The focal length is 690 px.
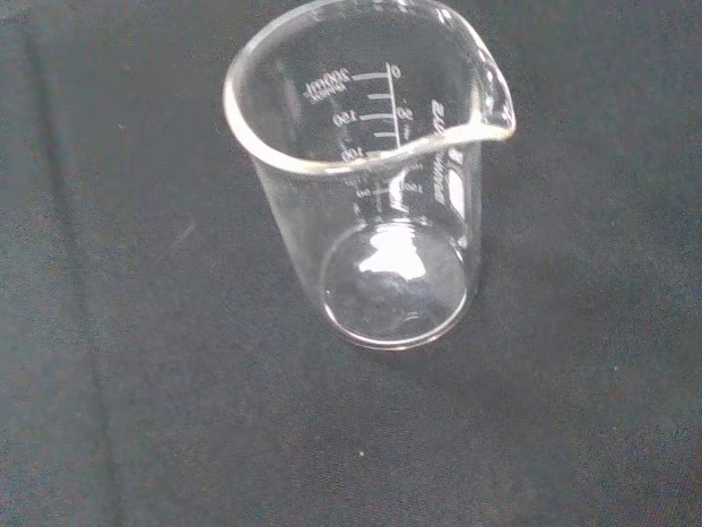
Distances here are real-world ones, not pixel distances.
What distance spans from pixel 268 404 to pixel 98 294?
10.1 cm

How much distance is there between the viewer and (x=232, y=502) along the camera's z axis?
25.0cm

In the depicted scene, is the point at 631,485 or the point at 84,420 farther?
the point at 84,420

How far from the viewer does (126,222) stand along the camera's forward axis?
1.107 feet

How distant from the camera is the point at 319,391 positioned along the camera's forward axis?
0.884 feet

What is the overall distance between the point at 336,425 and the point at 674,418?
0.12m

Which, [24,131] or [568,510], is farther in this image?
[24,131]

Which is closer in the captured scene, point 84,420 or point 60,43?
point 84,420

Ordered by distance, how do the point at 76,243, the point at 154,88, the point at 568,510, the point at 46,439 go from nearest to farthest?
the point at 568,510 < the point at 46,439 < the point at 76,243 < the point at 154,88

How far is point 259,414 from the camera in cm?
26.8

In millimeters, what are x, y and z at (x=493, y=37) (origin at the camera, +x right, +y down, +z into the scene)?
(77, -122, 375)

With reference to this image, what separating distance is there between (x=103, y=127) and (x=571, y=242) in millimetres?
254

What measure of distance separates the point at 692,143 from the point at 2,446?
31.9 cm

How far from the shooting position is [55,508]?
0.26m

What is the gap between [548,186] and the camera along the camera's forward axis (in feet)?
1.02

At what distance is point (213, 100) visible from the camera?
0.38 meters

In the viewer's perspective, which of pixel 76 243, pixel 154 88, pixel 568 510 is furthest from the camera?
pixel 154 88

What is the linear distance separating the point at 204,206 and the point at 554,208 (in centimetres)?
16.4

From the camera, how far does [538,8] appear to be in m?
0.38

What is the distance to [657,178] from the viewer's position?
0.30m

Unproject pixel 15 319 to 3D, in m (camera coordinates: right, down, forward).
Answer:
(-0.150, 0.025, 0.313)

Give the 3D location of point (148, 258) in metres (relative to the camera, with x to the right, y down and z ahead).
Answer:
(-0.094, -0.002, 0.322)
